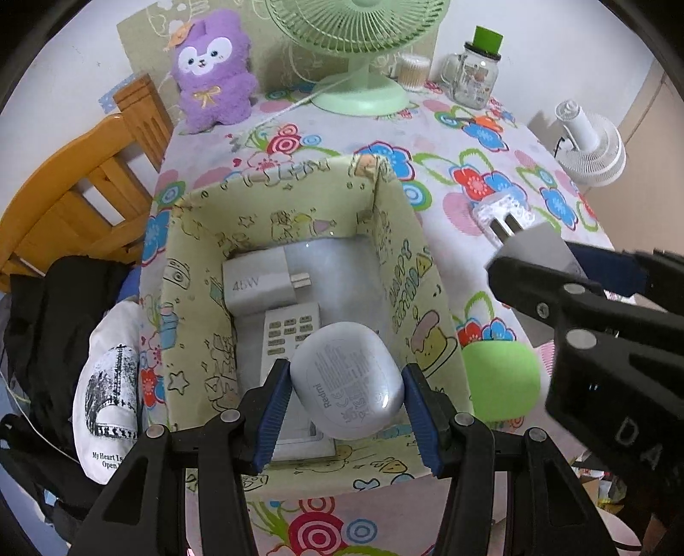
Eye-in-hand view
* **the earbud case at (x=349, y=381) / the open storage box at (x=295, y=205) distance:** 5.6 inches
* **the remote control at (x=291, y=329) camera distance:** 7.4 inches
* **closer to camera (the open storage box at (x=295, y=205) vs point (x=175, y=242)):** point (x=175, y=242)
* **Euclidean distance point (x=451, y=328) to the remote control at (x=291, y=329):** 4.4 inches
